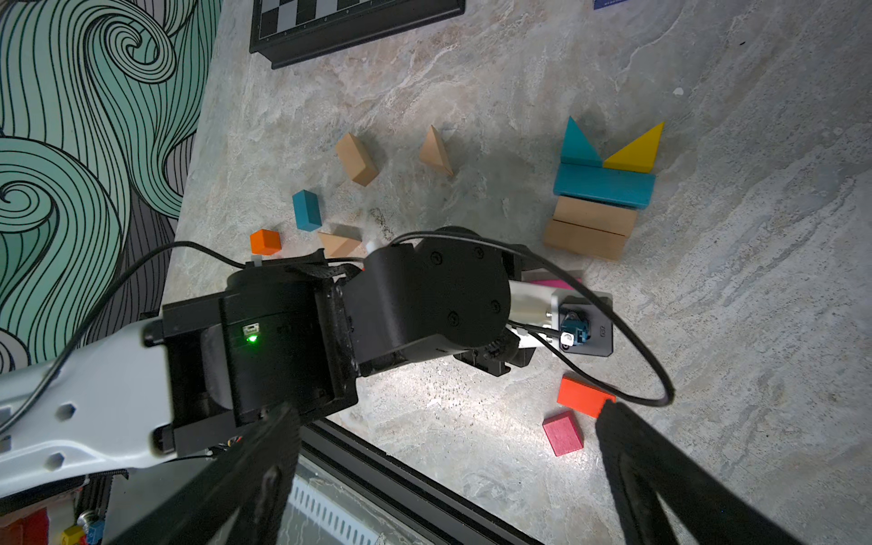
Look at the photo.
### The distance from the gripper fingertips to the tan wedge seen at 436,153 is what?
335 mm.

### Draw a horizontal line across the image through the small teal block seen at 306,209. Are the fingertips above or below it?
Below.

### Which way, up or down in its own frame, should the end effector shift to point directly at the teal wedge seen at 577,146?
Up.

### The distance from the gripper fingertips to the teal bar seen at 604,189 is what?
299 mm.

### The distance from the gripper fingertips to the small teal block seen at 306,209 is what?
428 mm.

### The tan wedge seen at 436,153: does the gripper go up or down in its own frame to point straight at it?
Up.

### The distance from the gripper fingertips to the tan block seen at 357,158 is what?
393 mm.

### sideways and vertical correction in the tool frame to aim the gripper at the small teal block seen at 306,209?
Left by 205 mm and down by 39 mm.

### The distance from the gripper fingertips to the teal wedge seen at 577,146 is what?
306 mm.

